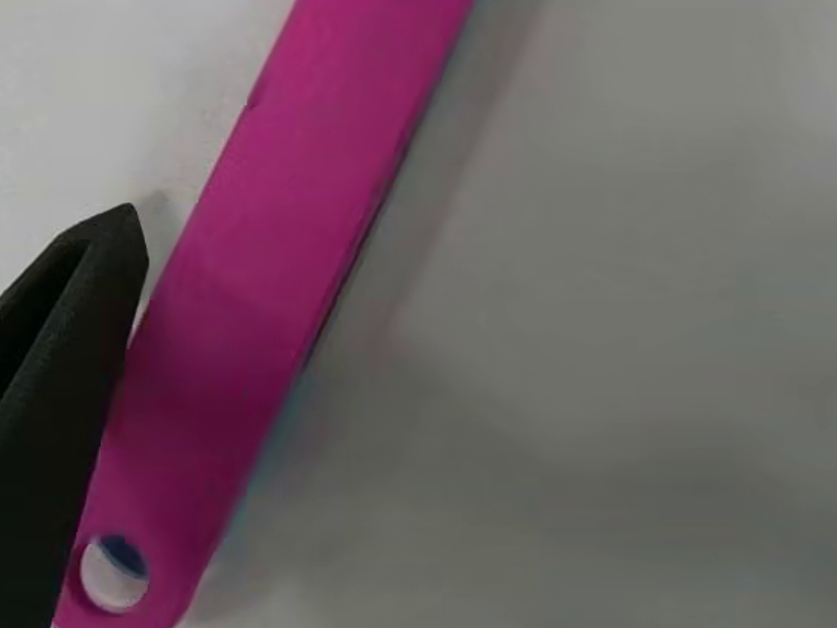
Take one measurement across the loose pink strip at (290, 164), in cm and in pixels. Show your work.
Actual span ≈ 2.0 cm
Endpoints: (230, 136), (378, 207)
Apparent span = √((378 - 230)² + (207 - 136)²) = 164 px
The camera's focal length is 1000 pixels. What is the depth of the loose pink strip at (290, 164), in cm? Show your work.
Depth = focal length · actual span / apparent span = 1000 · 2.0 / 164 = 12.2 cm
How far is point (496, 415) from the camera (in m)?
0.132
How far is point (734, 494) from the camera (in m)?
0.129
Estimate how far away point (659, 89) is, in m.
0.136
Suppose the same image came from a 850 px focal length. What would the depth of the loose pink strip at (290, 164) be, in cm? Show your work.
Depth = focal length · actual span / apparent span = 850 · 2.0 / 164 = 10.4 cm
